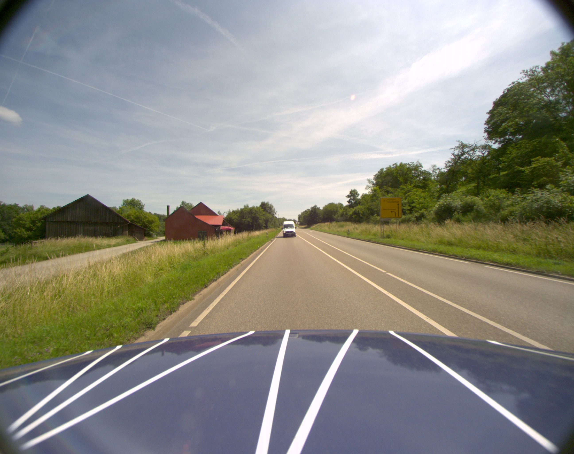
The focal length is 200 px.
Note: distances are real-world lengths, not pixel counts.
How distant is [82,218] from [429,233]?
173 feet

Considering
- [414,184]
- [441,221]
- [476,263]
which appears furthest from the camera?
[414,184]

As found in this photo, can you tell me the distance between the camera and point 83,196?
3657 cm

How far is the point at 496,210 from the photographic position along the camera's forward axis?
66.0 feet

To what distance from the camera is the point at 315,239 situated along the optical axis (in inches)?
944

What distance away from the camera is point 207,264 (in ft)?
27.1

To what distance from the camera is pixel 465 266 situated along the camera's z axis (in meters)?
7.71

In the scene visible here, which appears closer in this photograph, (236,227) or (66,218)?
(66,218)

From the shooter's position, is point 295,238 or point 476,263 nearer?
point 476,263

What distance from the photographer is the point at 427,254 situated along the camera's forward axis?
10.5 meters

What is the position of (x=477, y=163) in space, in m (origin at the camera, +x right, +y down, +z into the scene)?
(34.48, -11.92, 36.65)

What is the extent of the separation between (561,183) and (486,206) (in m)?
4.78

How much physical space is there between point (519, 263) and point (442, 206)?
21.7 m

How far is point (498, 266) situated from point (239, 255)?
34.3 feet

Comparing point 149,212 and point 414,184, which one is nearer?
point 414,184

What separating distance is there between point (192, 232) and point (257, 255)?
103 ft

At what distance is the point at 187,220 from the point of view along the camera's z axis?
3868 centimetres

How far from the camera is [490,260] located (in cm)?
742

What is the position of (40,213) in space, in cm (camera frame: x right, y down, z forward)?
(-4469, -279, 3636)

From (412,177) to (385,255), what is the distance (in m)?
47.8

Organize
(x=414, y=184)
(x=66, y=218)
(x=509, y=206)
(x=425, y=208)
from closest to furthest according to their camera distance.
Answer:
1. (x=509, y=206)
2. (x=425, y=208)
3. (x=66, y=218)
4. (x=414, y=184)

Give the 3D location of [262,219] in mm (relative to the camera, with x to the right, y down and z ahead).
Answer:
(-7316, -2801, 57376)

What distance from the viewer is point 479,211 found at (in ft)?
70.9
